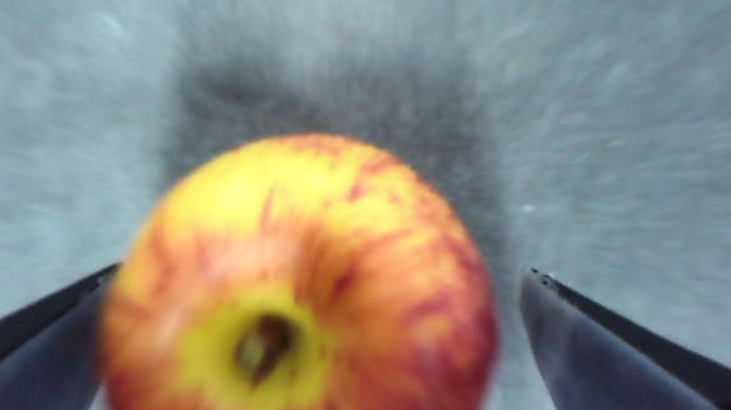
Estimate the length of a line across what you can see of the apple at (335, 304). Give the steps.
Real size ≈ 6.4 cm
Endpoints: (106, 304), (491, 304)
Size in the image = 491 − 106 = 385 px
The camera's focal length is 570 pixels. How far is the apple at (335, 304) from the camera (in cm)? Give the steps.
Distance = focal length × real size ÷ size in the image = 570 × 6.4 ÷ 385 = 9.5 cm
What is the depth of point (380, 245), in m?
0.088
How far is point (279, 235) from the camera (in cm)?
8.8
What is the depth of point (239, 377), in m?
0.089
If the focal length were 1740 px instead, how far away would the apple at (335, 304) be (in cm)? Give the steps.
Distance = focal length × real size ÷ size in the image = 1740 × 6.4 ÷ 385 = 28.9 cm
